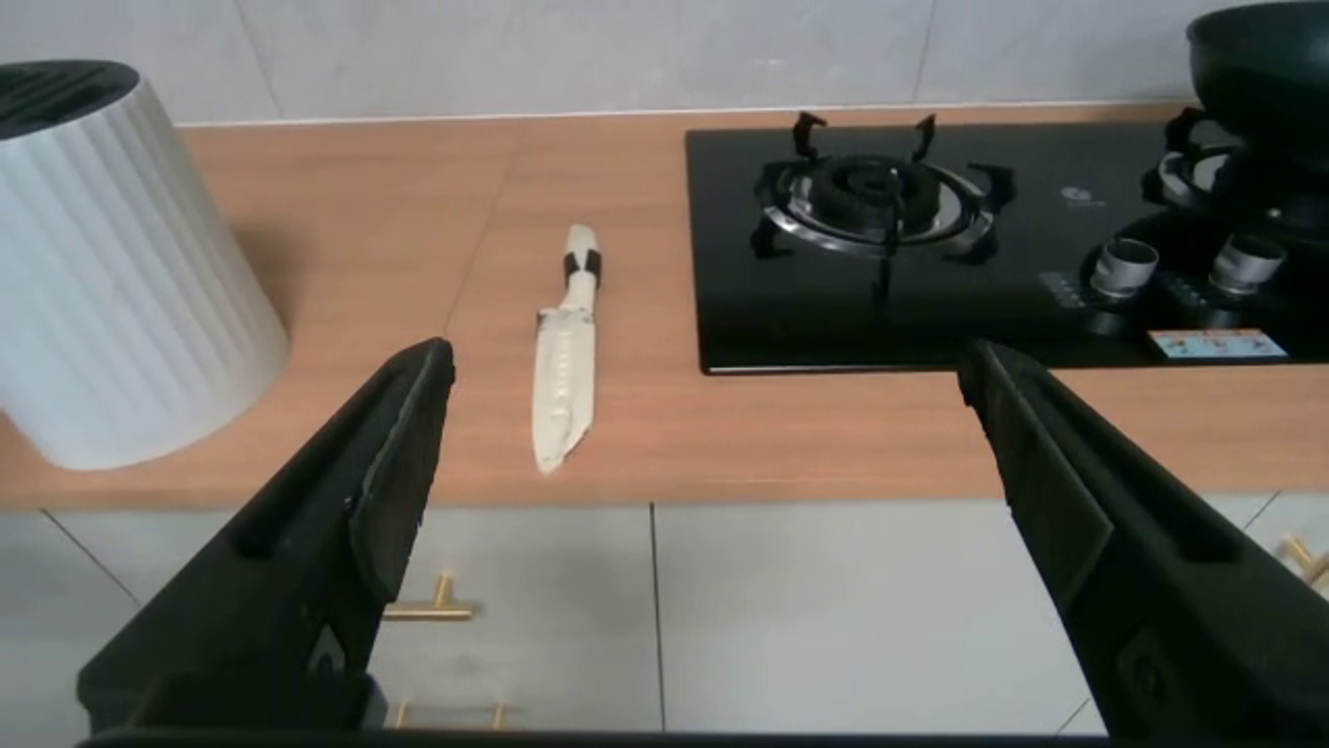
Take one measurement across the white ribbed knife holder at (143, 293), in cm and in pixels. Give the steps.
True span ≈ 22.3 cm
Opposite edges: (143, 79), (143, 460)
Apparent span = 460 - 79 = 381 px
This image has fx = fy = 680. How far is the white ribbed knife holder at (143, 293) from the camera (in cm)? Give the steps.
Distance from the camera = focal length * true span / apparent span = 680 * 22.3 / 381 = 39.8 cm
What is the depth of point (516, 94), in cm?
83.4
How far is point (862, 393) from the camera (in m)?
0.466
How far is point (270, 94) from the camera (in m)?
0.829
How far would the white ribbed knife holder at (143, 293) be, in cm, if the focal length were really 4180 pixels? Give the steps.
Distance from the camera = focal length * true span / apparent span = 4180 * 22.3 / 381 = 244.7 cm
